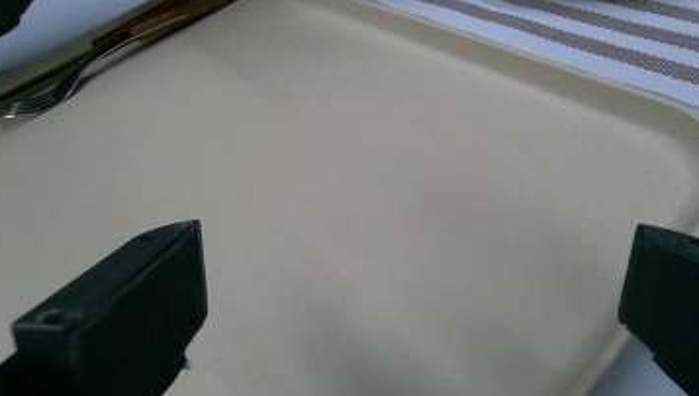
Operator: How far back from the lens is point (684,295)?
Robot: Close to 6.9 cm.
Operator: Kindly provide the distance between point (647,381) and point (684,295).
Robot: roughly 5.9 cm
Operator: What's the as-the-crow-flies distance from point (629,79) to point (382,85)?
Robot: I get 11.3 cm.
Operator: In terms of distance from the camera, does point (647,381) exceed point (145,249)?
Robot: yes
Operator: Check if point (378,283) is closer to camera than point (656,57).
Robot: yes
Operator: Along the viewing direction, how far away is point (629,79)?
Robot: Its depth is about 18.4 cm.
